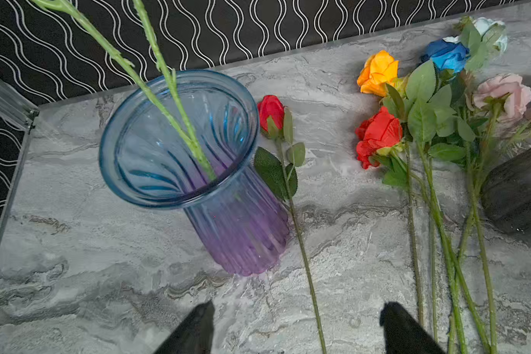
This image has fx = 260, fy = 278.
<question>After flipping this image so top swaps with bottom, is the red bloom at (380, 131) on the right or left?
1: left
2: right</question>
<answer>2: right</answer>
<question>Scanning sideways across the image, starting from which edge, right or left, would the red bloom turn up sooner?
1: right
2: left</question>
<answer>1: right</answer>
